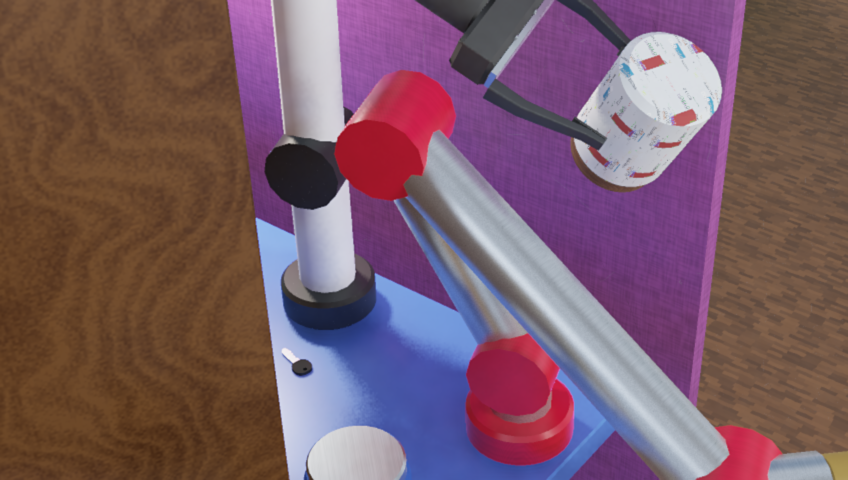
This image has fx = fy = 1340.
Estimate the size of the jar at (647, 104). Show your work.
True span ~ 14.8 cm
Edge pixels: (586, 177), (697, 47)
Span in the image = sqrt((697 - 586)**2 + (177 - 47)**2) = 171 px
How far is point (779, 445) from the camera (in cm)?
222.7
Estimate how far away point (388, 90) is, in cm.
104.3
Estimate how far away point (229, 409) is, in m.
0.907
